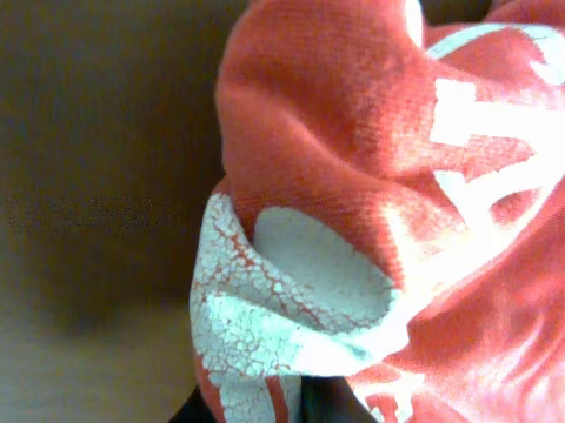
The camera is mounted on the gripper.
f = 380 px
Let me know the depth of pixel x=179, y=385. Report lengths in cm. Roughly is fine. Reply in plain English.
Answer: I'd say 11 centimetres.
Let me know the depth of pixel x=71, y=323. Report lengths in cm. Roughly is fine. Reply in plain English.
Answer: I'd say 8 centimetres.
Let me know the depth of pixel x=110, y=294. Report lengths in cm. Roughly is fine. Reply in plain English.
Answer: I'd say 9 centimetres.
